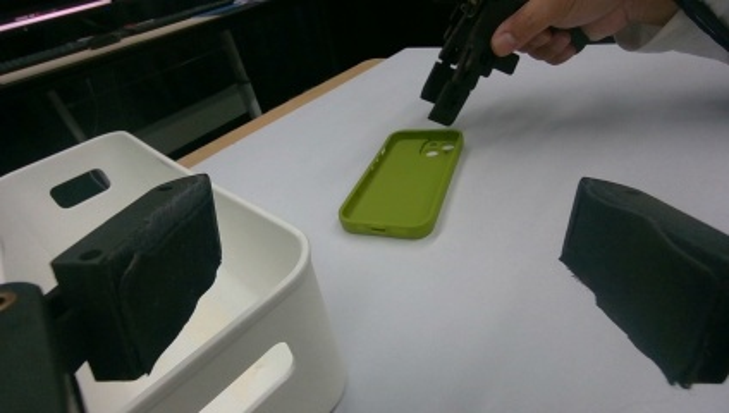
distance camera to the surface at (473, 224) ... 11 inches
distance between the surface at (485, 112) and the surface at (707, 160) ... 8 inches
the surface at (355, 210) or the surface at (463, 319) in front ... The surface at (463, 319)
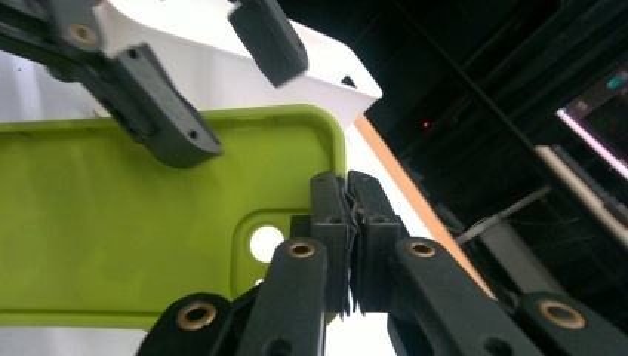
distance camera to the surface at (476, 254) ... 79 inches
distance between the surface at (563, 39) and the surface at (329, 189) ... 84 inches
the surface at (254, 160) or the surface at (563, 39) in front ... The surface at (254, 160)
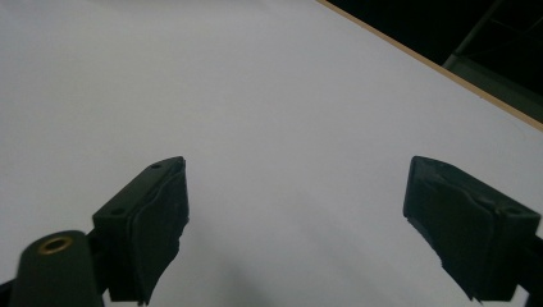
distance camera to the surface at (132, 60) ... 9 inches
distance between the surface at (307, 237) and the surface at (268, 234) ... 1 inch
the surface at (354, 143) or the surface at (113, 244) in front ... The surface at (113, 244)
